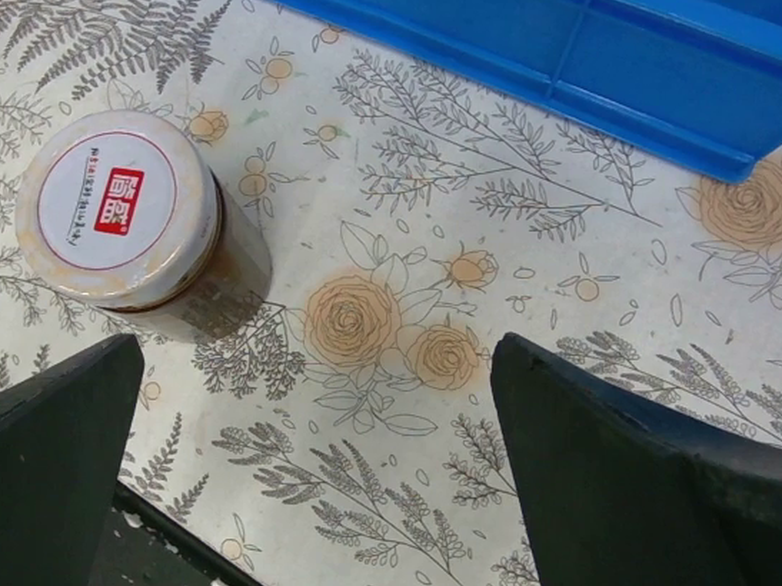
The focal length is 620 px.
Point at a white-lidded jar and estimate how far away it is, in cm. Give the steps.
Location: (139, 240)
Edges: (113, 310), (185, 137)
Span in pixels = √((185 − 113)² + (310 − 137)²) = 187 px
Physical span ≈ 5.6 cm
Distance = focal length × physical span / span in pixels = 620 × 5.6 / 187 = 18.6 cm
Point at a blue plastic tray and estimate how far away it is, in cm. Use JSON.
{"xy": [695, 37], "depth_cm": 19.8}
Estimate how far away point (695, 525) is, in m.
0.068
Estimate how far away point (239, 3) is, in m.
0.312
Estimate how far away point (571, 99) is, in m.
0.261
